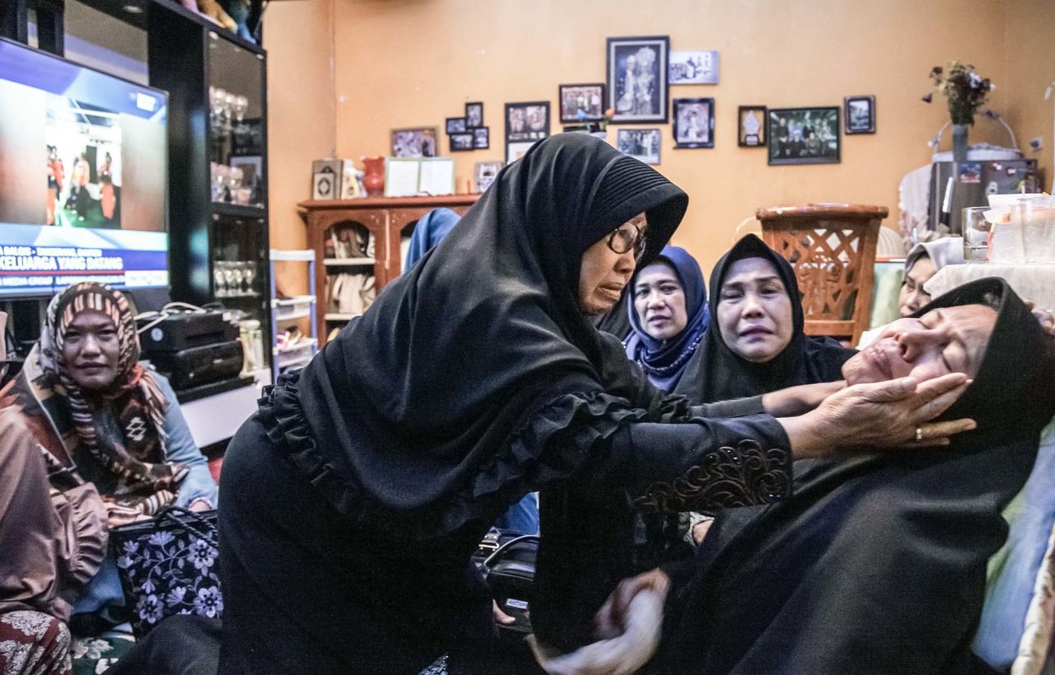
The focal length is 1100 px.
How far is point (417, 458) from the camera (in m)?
1.926
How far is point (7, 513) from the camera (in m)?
2.411
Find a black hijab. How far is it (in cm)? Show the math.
Pixel: (474, 346)
Endpoints: (341, 511), (622, 157)
Apparent size = √((622 - 341)² + (511 - 157)²) = 452 px
Real size ≈ 80.0 cm
Distance from the camera = focal length × real size / apparent size = 1100 × 80.0 / 452 = 194.7 cm
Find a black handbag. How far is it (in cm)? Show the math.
Pixel: (169, 566)
Endpoints: (140, 637), (180, 506)
Apparent size = √((180 - 140)² + (637 - 506)²) = 137 px
Real size ≈ 31.2 cm
Distance from the camera = focal length × real size / apparent size = 1100 × 31.2 / 137 = 250.5 cm
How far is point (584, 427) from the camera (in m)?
1.831
